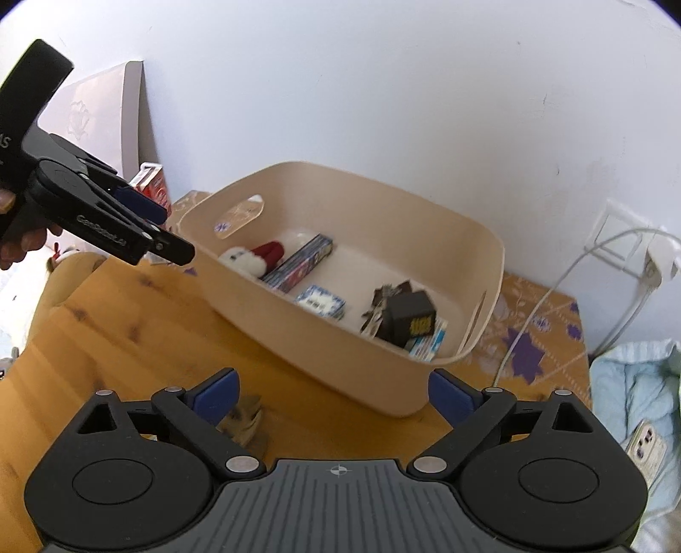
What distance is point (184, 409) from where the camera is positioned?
0.068 meters

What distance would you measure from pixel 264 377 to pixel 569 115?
0.481 m

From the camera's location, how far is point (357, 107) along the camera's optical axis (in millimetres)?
386

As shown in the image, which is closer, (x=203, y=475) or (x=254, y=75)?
(x=203, y=475)

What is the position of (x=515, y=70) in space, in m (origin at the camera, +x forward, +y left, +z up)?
(0.273, -0.206, 0.260)

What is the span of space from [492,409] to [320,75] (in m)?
0.450

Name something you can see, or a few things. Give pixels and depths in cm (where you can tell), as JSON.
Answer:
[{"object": "small light blue carton", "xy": [430, 342], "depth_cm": 28.4}, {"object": "white cable", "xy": [530, 318]}, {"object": "black box", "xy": [408, 317], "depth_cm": 27.4}, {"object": "beige plastic bin", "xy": [340, 362], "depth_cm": 24.5}, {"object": "long blue box", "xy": [300, 265], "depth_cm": 38.8}, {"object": "small blue patterned box", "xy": [321, 301], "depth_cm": 36.0}]

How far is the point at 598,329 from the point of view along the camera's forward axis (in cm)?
43.8

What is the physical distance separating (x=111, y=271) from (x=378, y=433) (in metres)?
0.449

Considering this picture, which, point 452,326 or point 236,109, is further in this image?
point 236,109

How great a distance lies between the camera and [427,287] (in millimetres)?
395

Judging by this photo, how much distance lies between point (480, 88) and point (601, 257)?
12.31 inches

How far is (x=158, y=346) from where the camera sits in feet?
1.026

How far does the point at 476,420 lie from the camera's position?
67 millimetres

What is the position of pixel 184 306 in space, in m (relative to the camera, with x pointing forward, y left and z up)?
(0.361, 0.208, -0.031)

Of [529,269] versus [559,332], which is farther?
[529,269]

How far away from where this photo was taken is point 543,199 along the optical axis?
0.361 metres

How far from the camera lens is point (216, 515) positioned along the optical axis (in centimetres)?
3.8
